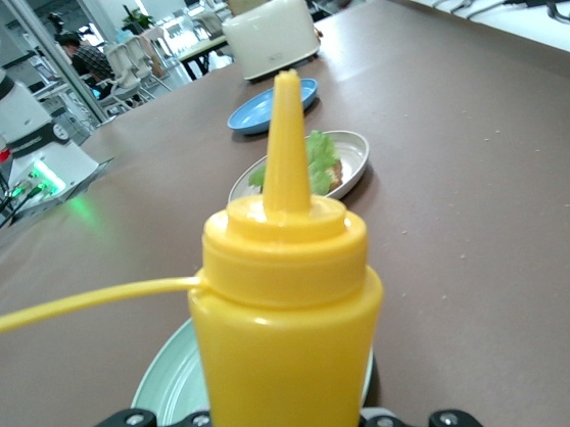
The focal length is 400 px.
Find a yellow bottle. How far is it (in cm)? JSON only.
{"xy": [284, 311], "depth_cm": 7.3}
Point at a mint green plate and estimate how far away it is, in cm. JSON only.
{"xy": [171, 390], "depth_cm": 32.7}
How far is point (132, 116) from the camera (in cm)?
141.9
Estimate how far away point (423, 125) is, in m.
0.542
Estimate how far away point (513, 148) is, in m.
0.426
